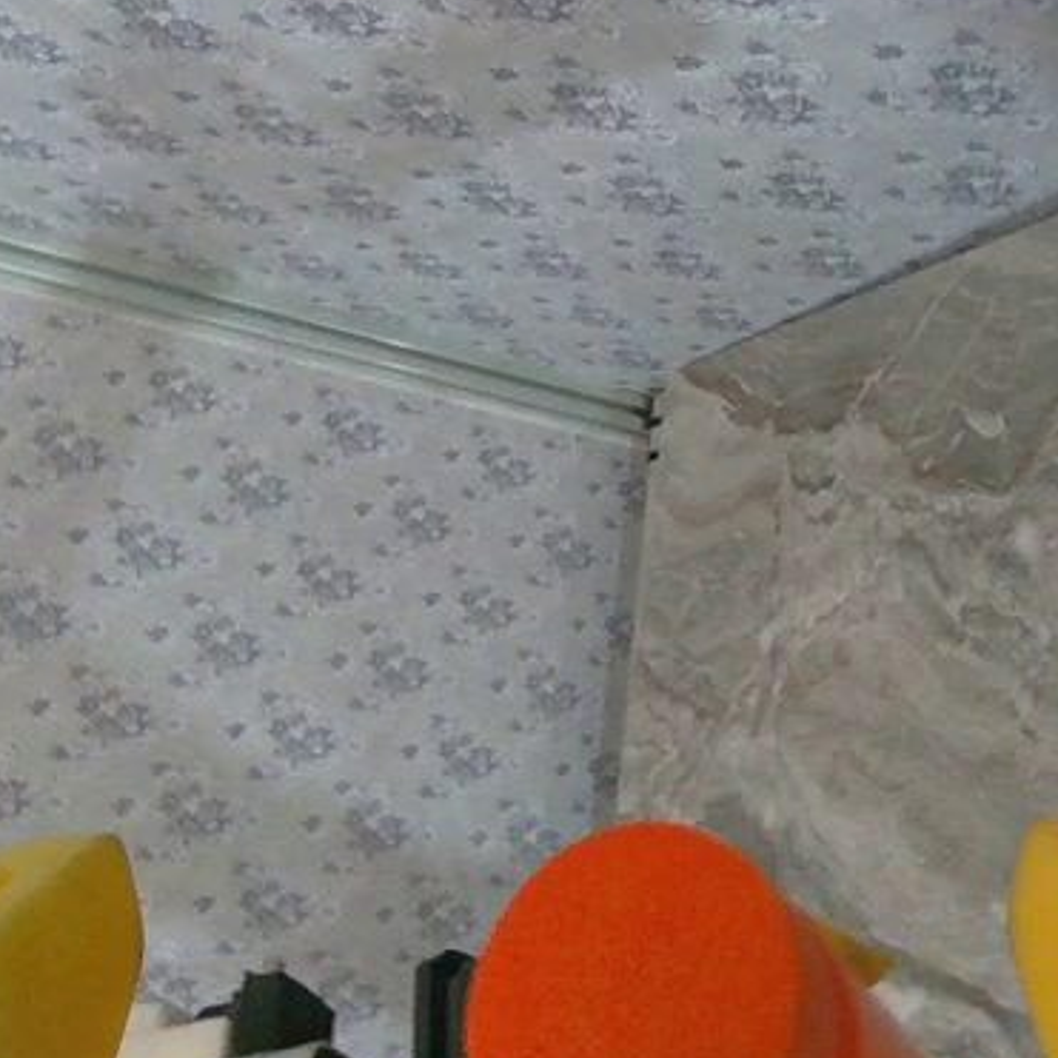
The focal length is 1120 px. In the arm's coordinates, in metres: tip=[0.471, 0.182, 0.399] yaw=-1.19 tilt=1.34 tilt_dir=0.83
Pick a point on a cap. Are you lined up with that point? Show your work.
Cap: at (631, 973)
Where the gripper would land if it went straight down: right of the image
Offset right in the image ≈ -0.058 m
Offset up in the image ≈ 0.006 m
Image right, in the arm's axes = (cos(yaw), sin(yaw)) = (cos(-1.19), sin(-1.19)) = (0.372, -0.928)
Image up, in the arm's axes = (-sin(yaw), cos(yaw)) = (0.928, 0.372)
Move = offset right · image right + offset up · image up = -0.058 · (0.372, -0.928) + 0.006 · (0.928, 0.372) = (-0.016, 0.056) m
New position = tip + move = (0.471, 0.182) + (-0.016, 0.056) = (0.455, 0.238) m
Distance to move = √((-0.016)² + 0.056²) = 0.058 m
Lined up (within 0.02 m)? 0.058 ≥ 0.02, so no
